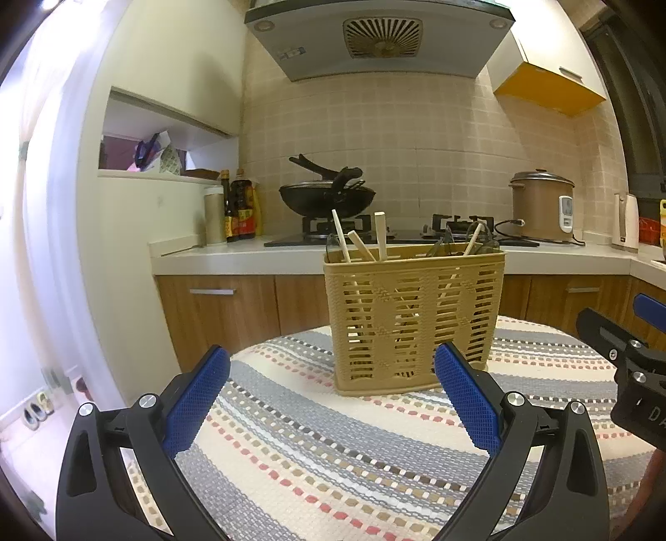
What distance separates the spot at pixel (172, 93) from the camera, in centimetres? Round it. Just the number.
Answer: 57
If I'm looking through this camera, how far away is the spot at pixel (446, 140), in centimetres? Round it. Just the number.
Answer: 91
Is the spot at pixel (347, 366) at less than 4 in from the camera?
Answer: no
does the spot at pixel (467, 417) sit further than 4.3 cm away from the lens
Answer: yes
